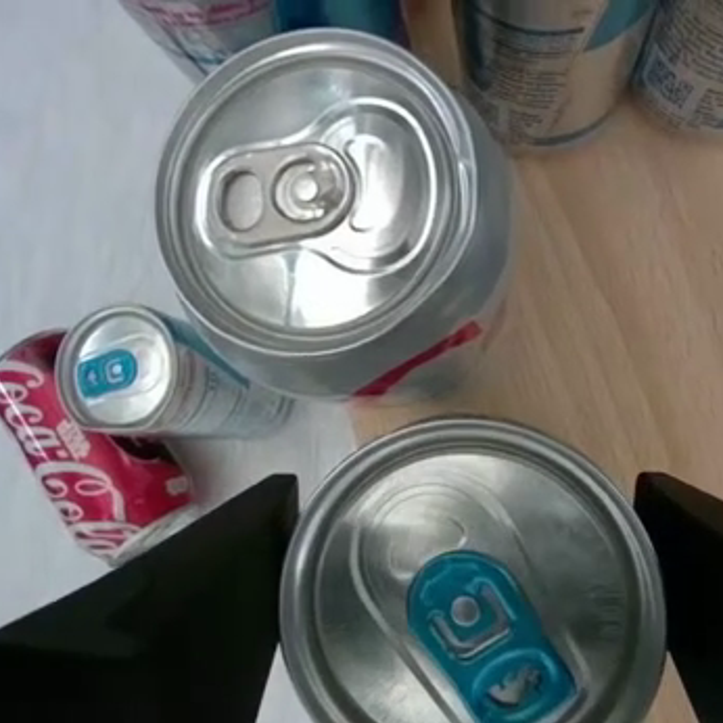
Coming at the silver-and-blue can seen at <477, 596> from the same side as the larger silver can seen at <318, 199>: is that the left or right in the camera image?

left

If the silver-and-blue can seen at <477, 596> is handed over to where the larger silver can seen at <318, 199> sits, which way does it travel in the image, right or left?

left

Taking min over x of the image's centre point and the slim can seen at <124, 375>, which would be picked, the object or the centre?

the object

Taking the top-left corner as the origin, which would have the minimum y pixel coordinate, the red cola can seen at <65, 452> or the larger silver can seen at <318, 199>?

the larger silver can

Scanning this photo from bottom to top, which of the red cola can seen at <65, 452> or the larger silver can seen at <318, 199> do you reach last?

the larger silver can

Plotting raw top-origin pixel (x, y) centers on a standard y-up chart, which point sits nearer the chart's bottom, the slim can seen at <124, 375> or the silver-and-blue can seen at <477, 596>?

the slim can

